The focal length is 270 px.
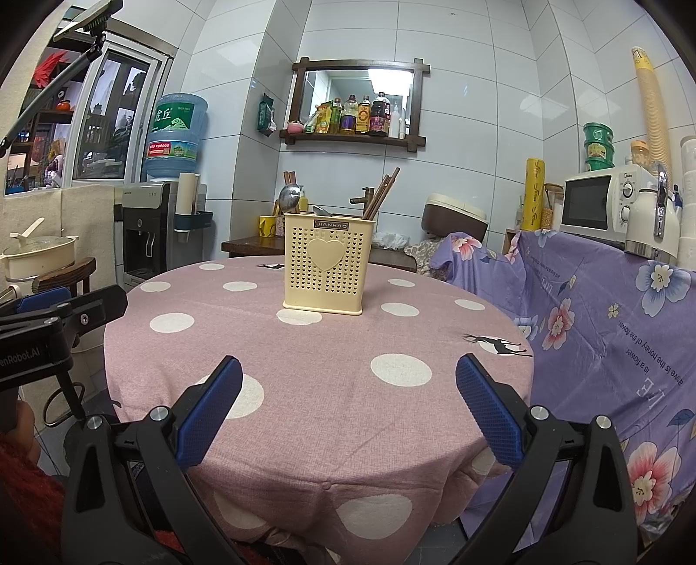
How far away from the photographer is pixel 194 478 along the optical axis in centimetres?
13.6

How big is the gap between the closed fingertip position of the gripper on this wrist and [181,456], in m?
0.092

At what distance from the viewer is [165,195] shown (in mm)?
822

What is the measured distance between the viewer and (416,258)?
3.613ft

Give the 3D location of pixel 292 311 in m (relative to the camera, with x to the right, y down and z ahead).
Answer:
(-0.092, 0.051, 0.428)

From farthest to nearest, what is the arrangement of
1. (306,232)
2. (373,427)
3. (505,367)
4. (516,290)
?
(516,290)
(306,232)
(505,367)
(373,427)

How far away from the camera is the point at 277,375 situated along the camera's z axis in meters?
0.257

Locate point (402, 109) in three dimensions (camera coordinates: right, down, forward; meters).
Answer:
(0.281, -0.894, 1.177)

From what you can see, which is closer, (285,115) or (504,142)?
(504,142)

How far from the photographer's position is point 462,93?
1.094m

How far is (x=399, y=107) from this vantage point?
116.2 centimetres

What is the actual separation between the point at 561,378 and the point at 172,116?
1615 millimetres

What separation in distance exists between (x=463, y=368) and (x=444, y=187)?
52.22 inches

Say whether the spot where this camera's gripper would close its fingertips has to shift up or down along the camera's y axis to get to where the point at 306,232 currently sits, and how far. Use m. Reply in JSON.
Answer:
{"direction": "up", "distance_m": 0.110}

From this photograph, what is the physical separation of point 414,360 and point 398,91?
1.428 meters

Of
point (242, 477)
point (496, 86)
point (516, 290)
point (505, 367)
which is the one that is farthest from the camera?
point (496, 86)

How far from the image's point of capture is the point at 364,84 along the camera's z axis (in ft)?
3.919

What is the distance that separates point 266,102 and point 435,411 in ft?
4.521

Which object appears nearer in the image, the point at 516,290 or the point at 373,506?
the point at 373,506

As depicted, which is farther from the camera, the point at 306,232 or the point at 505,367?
the point at 306,232

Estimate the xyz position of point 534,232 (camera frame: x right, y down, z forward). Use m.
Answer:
(0.767, -0.199, 0.901)

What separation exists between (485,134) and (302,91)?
1.037 metres

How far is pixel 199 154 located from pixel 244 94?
1.164 ft

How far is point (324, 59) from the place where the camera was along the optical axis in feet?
3.859

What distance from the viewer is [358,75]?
1182 mm

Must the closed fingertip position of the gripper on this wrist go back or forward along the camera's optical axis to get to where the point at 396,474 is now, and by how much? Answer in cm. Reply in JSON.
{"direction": "forward", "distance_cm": 2.4}

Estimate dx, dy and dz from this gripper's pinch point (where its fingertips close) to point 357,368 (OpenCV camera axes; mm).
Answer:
(8, 62, 158)
